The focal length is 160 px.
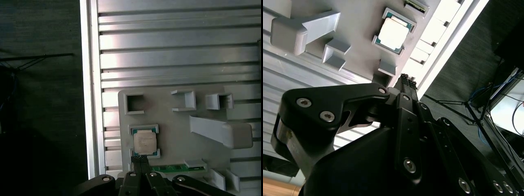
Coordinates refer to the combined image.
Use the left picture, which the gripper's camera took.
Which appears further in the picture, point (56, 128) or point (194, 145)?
point (56, 128)

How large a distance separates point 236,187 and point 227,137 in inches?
6.52

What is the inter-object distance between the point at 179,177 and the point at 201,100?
0.249 meters

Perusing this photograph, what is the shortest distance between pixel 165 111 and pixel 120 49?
6.23 inches

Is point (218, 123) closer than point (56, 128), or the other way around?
point (218, 123)

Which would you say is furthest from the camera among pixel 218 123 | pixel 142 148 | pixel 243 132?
pixel 142 148

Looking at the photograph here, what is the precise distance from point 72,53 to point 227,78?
1.114m

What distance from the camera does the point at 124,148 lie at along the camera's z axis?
12.73 inches

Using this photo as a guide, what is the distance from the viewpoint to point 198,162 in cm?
30.9

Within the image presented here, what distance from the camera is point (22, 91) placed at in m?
1.178

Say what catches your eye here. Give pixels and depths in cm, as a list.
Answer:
- cpu (144, 142): 30.8 cm
- green memory stick (175, 167): 31.2 cm
- grey holder plate (171, 135): 32.5 cm

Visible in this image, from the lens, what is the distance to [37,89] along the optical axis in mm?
1182

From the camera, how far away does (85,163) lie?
46.29 inches

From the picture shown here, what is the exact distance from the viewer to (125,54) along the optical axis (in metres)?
0.336

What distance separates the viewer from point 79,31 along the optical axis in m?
1.205

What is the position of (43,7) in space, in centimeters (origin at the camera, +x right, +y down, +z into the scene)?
(-65.8, -69.9, 121.5)

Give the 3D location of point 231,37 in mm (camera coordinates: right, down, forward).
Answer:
(215, -130, 337)

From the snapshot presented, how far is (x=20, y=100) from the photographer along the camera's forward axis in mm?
1173
